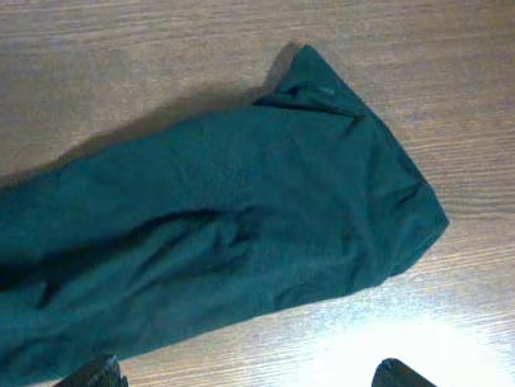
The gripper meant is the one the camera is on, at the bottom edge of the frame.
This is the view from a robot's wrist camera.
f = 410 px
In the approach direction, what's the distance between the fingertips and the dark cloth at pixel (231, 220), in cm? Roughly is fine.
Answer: around 19 centimetres
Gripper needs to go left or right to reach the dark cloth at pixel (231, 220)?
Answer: left
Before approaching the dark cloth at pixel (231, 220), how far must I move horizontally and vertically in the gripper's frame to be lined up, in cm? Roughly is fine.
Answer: 1 centimetre to the left / 4 centimetres down
